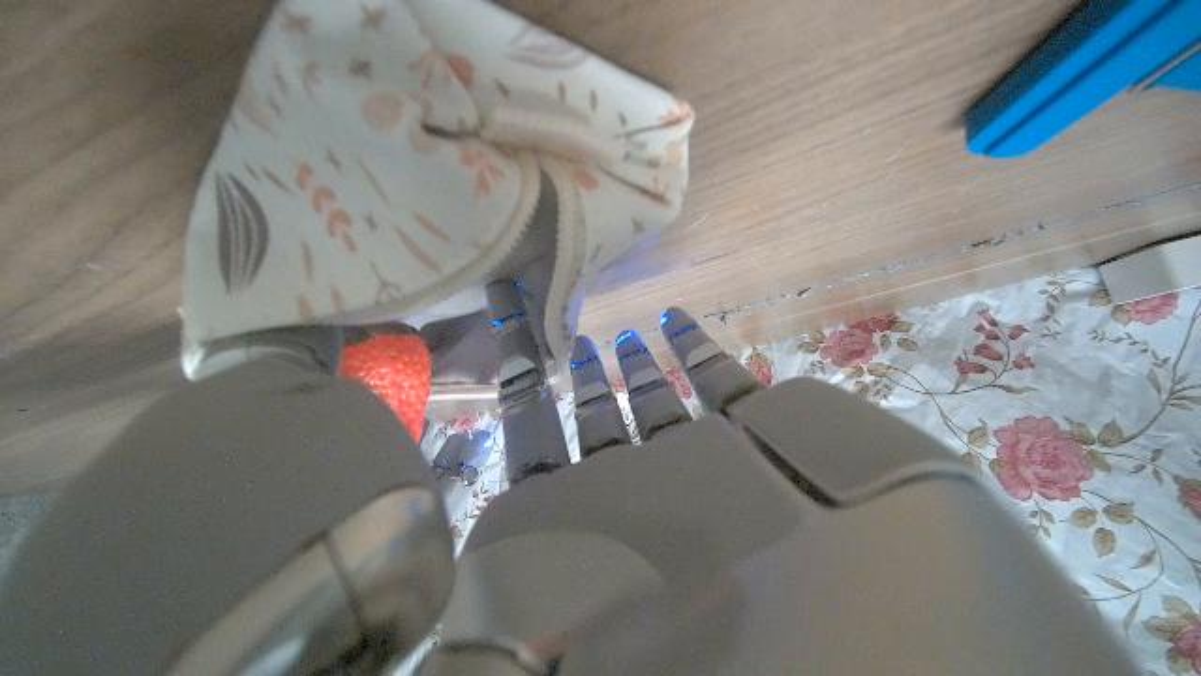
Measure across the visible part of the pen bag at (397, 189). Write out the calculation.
True size ~ 9.9 cm
Edges: (199, 189), (685, 189)
Size in pixels = 685 - 199 = 486 px
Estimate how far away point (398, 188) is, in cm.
7.5
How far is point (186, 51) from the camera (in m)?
0.07
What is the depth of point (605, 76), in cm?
7.9
